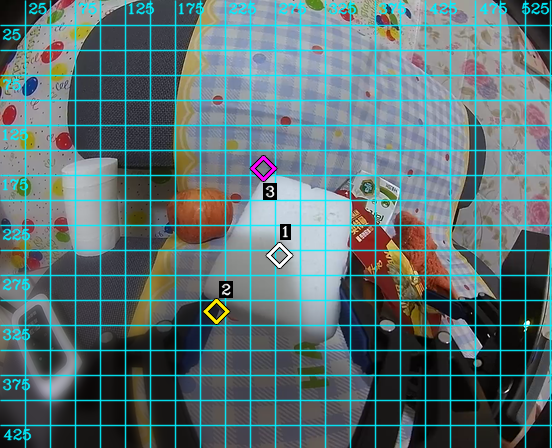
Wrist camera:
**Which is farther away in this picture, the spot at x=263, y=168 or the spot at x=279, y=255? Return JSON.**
{"value": "spot at x=263, y=168"}

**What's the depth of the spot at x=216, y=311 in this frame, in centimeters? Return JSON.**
{"value_cm": 10.0}

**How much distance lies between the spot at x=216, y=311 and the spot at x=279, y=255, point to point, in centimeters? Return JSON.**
{"value_cm": 4.4}

